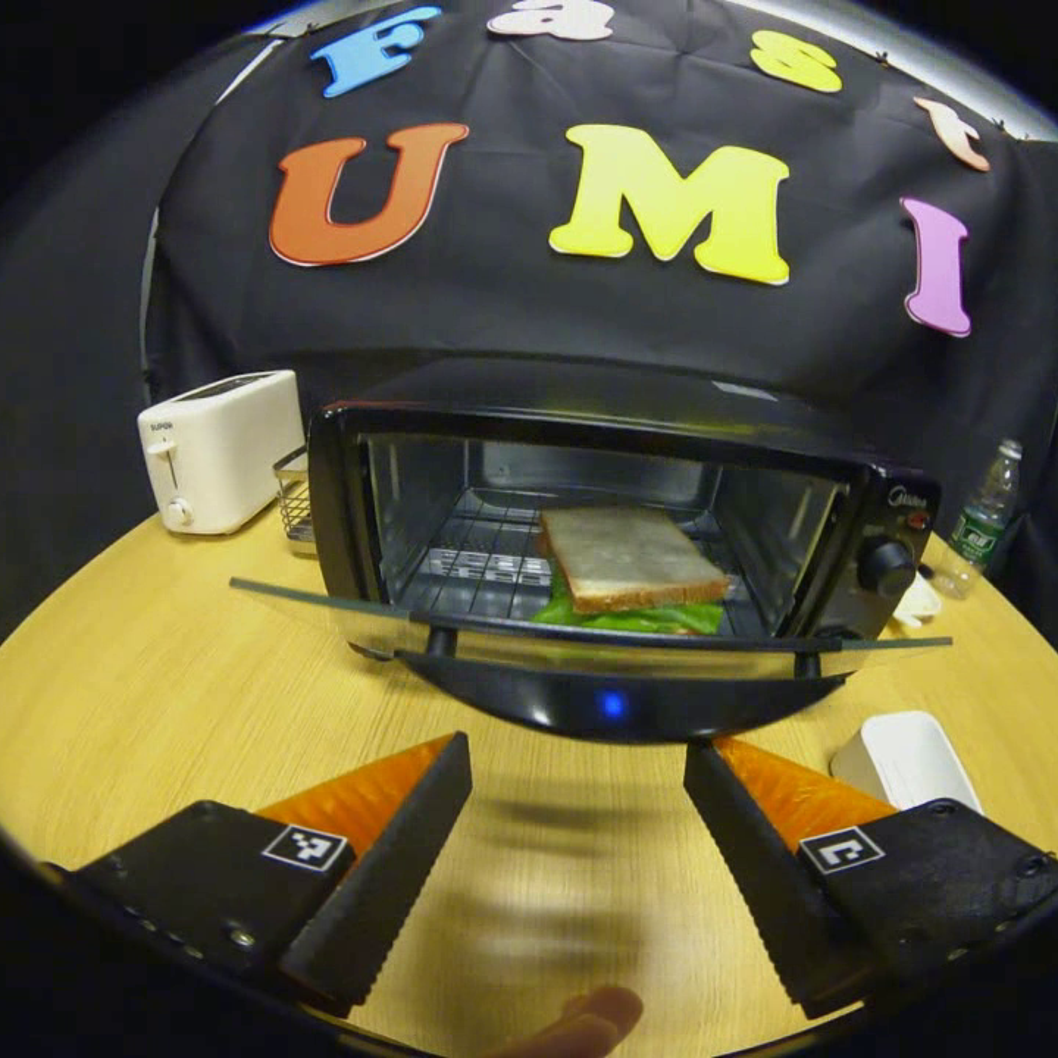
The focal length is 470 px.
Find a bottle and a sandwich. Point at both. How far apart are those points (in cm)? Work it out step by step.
Bottle: at (988, 509), depth ≈ 35.6 cm
Sandwich: at (635, 582), depth ≈ 24.2 cm
Difference across the image ≈ 39.7 cm
Depth difference = 35.6 − 24.2 = 11.4 cm
Straight-line distance = √(difference across the image² + depth difference²) = √(39.7² + 11.4²) = 41.3 cm
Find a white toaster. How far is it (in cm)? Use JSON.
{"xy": [218, 431], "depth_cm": 33.7}
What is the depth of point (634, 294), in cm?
51.0
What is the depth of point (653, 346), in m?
0.54
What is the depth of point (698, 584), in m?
0.25
